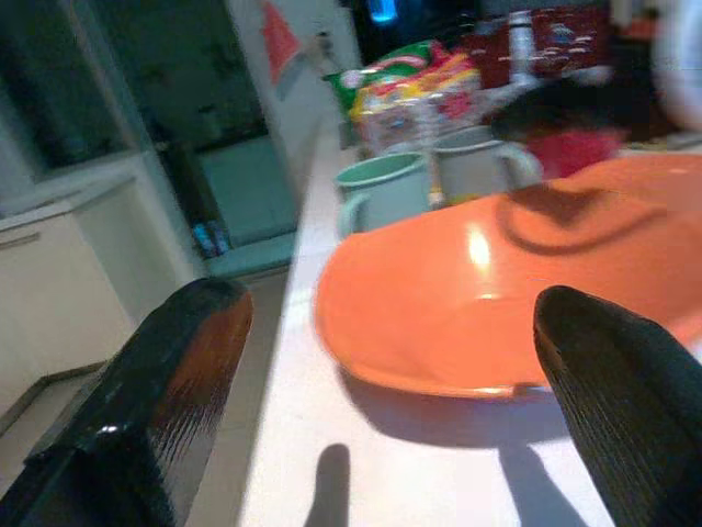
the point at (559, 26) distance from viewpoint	485 millimetres.
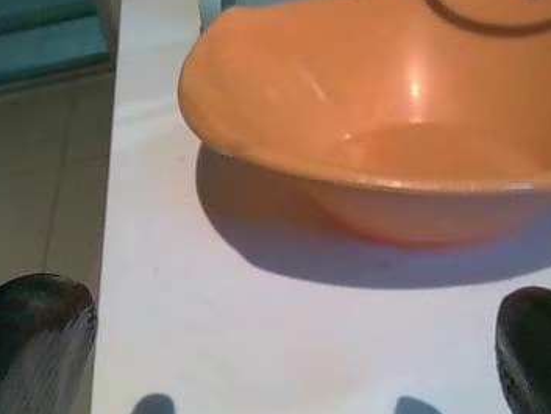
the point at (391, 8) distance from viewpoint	298 millimetres.
